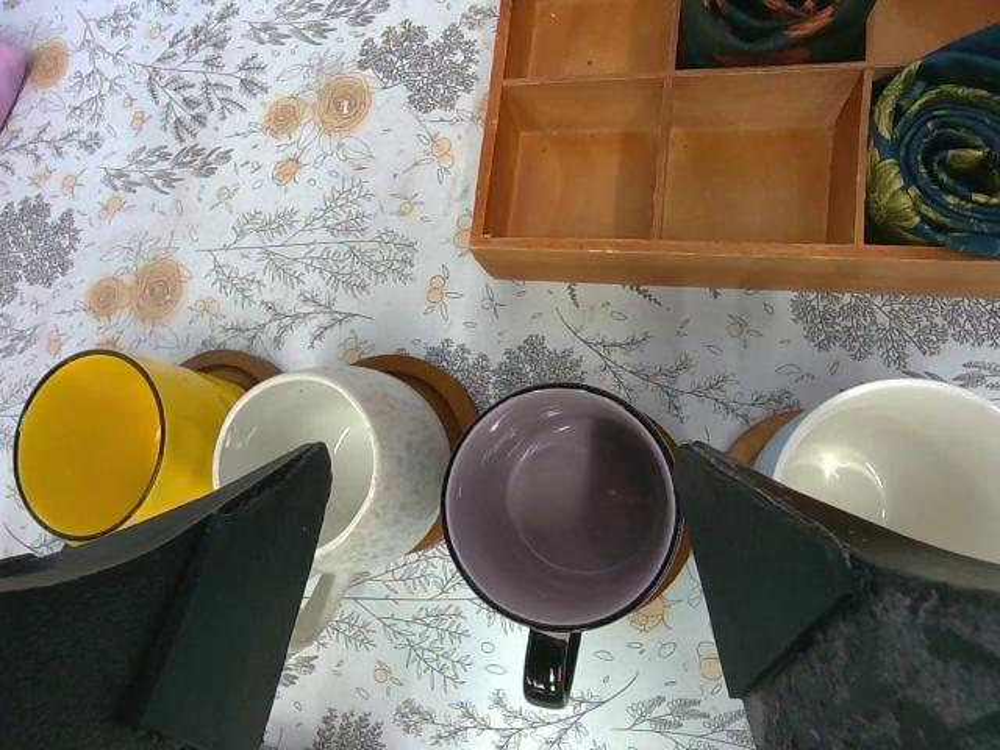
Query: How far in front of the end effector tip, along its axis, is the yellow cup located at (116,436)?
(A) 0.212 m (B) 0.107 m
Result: B
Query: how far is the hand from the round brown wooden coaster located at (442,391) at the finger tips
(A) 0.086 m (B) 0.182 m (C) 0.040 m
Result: B
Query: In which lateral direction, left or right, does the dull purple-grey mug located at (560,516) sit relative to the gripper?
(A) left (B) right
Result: B
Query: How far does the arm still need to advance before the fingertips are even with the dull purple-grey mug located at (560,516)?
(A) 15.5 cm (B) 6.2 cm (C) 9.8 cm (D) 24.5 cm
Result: B
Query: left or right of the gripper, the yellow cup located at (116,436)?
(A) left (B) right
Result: A
